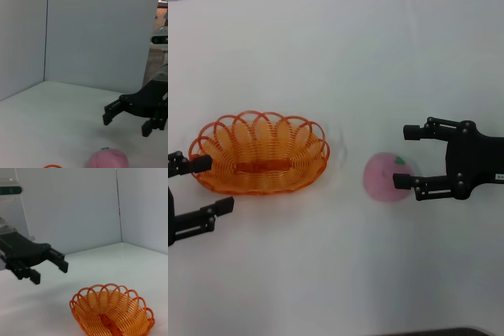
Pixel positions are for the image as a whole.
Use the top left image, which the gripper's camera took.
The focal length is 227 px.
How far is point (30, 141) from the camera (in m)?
0.508
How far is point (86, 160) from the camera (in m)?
0.452
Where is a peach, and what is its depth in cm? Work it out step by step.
Position in the image: (108, 164)
Opposite edges: (88, 163), (128, 163)
Apparent size = 128 − 88 = 40 px
Physical size ≈ 6.7 cm
Depth = focal length × physical size / apparent size = 227 × 6.7 / 40 = 38.0 cm
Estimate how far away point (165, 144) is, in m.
0.525
